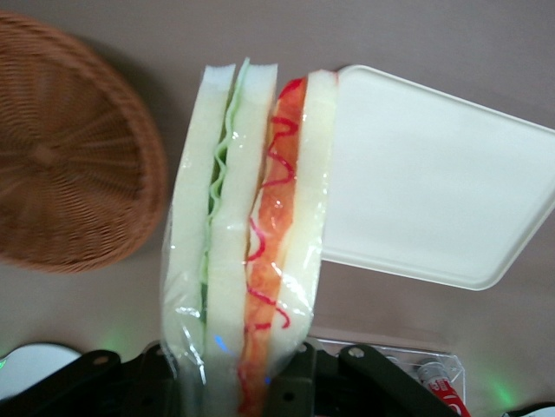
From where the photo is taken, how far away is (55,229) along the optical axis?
444 mm

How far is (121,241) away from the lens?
0.422m

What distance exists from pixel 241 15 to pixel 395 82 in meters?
0.191

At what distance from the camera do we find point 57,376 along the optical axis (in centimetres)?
9.9

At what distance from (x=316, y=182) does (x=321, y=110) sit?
26mm

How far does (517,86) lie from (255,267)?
1.507 feet

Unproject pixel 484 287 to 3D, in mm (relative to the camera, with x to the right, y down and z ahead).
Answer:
(344, 126, 562)

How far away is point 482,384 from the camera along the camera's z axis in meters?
0.693

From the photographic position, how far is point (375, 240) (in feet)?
1.652

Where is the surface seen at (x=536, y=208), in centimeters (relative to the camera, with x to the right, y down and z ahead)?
(38.0, -0.7, 49.5)

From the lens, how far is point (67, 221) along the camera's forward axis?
1.450 feet

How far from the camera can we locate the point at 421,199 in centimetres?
47.5

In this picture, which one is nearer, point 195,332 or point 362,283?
point 195,332

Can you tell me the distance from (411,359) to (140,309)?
50.2 cm

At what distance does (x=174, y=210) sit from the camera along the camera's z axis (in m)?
0.110

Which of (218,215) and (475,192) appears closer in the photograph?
(218,215)

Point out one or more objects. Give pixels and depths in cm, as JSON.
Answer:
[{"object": "cream-beige tray", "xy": [434, 192], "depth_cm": 47.1}, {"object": "reddish-brown wicker basket", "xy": [70, 166], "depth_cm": 40.6}, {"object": "sandwich", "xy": [250, 235], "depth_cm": 10.7}]
